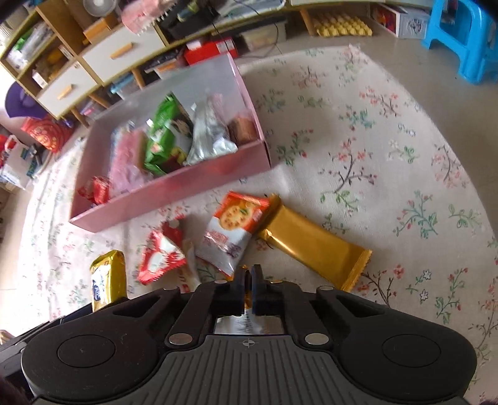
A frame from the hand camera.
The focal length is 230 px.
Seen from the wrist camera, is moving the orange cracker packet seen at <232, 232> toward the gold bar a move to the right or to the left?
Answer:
Right
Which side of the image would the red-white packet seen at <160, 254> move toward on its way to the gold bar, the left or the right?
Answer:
Right
